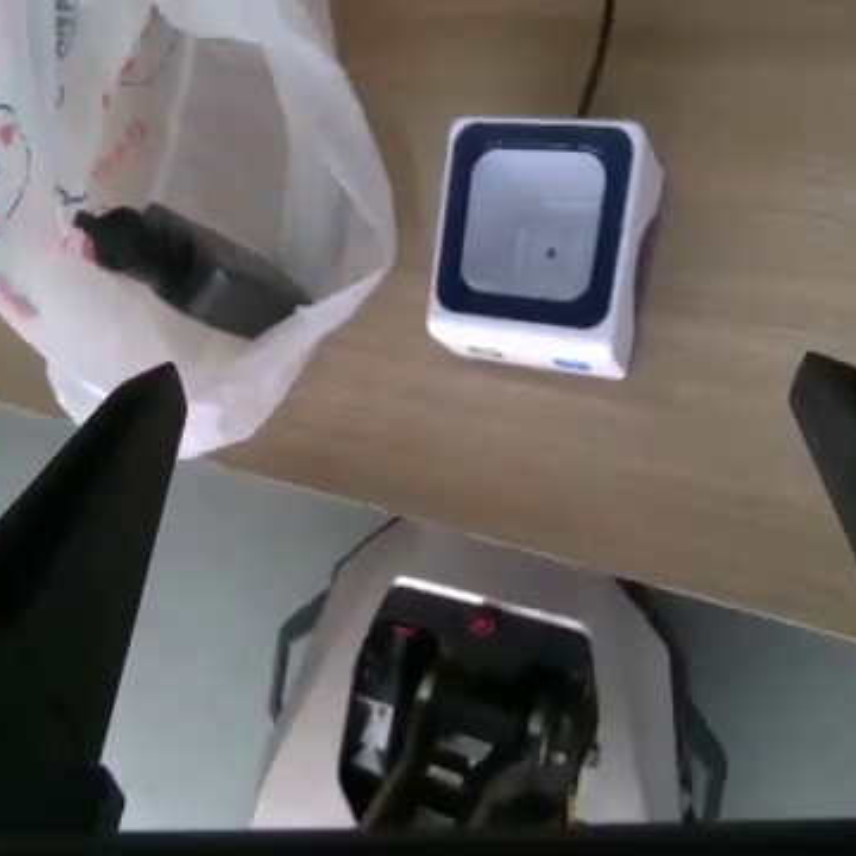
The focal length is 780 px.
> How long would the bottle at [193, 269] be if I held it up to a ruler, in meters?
I'd say 0.112 m.
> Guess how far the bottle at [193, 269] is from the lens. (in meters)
Close to 0.383 m.
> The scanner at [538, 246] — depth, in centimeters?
I'd estimate 35.6 cm.
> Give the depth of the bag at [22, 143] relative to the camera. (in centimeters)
Its depth is about 40.2 cm.
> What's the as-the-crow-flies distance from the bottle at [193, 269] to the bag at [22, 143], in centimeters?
roughly 12.0 cm
